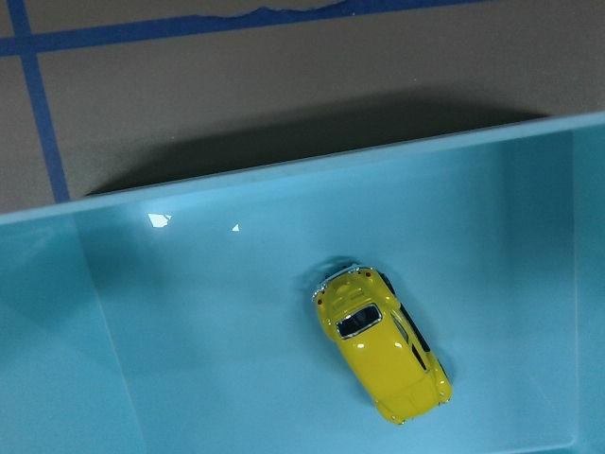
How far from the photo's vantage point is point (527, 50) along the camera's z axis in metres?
0.237

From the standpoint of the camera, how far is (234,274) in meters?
0.274

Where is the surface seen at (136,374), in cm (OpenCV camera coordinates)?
(-11.1, 10.0, 29.6)

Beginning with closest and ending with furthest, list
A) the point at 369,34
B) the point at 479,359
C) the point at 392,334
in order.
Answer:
the point at 369,34 → the point at 392,334 → the point at 479,359

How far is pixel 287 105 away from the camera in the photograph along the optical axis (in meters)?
0.250

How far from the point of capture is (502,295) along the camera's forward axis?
0.271 m

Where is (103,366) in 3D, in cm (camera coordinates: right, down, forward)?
(-12.7, 9.0, 28.2)

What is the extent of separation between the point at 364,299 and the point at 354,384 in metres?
0.072

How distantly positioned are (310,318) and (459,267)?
0.098 meters

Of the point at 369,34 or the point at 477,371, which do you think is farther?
the point at 477,371

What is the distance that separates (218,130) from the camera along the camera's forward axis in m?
0.255

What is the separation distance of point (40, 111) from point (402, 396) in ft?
0.903

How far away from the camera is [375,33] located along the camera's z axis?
0.780 feet

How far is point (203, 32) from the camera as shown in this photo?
0.790 ft

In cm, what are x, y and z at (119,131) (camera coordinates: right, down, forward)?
(-10.7, -5.6, 25.7)

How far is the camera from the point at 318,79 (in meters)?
0.245

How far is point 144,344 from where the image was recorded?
28.9cm

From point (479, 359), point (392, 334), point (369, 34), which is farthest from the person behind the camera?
point (479, 359)

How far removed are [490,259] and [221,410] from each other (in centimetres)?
20.4

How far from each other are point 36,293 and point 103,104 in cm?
11.2

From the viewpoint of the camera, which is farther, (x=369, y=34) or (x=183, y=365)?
(x=183, y=365)

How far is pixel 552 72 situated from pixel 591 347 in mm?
168
